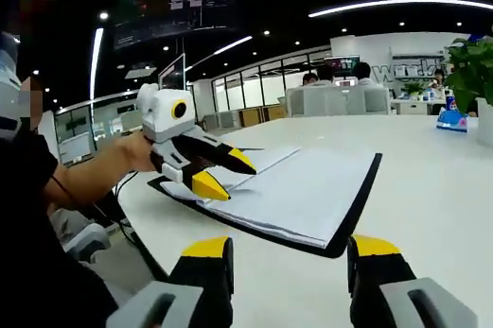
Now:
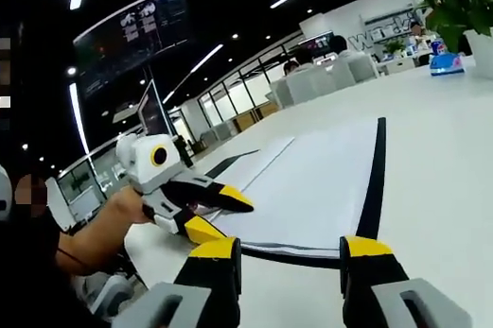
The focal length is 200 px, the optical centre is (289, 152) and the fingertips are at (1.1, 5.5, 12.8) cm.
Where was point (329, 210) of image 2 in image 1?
[319, 212]
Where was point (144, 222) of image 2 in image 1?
[147, 170]
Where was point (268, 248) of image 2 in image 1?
[265, 228]
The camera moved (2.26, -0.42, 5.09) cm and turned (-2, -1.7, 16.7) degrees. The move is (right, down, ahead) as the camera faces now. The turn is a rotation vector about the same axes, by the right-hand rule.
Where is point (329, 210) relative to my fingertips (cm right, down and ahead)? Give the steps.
Match in image 1: (319, 212)
Lens distortion: small
Corrected for the turn = (319, 212) rotated by (2, 1.7, -16.7) degrees = (340, 193)
Disparity in y = 193 - 210 = -17 px
Pixels from centre = 193 - 152 = 41 px
Depth = (focal length · move down - pixels from centre · move ahead) / disparity = (200 · (-0.42) - 41 · 5.09) / (-17) = (-84 - 208.69) / (-17) = -292.69 / (-17) = 17.2 cm
Right of the camera ≈ 3.6 cm
Down from the camera ≈ 5.2 cm
Offset = (right, down, depth) - fingertips = (3.6, 5.2, 17.2) - (1.1, 5.5, 12.8) = (2.5, -0.3, 4.4) cm
Is that point where the fingertips would close? no
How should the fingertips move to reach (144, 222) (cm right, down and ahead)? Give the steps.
Match in image 1: (147, 170)
Lens distortion: too large to triangulate
Depth by eye ≈ 22.4 cm
Right of the camera ≈ -21.6 cm
Down from the camera ≈ 10.4 cm
Offset = (right, down, depth) - fingertips = (-21.6, 10.4, 22.4) - (1.1, 5.5, 12.8) = (-22.7, 4.9, 9.6) cm
Is that point where the fingertips would close? no
